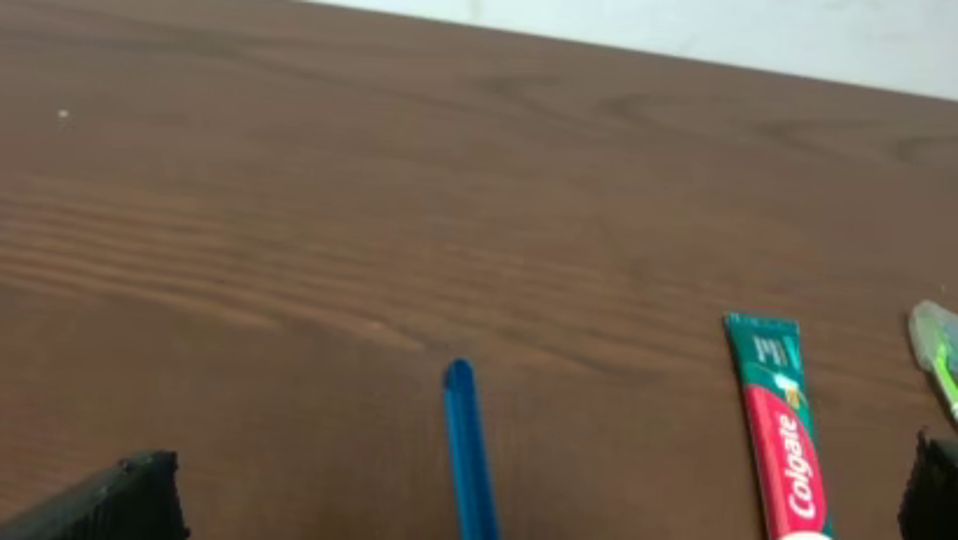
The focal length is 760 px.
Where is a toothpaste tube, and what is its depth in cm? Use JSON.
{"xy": [765, 340], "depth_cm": 33.7}
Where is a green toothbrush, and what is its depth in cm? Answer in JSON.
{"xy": [947, 354], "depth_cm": 34.7}
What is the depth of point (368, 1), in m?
0.588
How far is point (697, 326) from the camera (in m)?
0.357
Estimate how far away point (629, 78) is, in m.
0.562
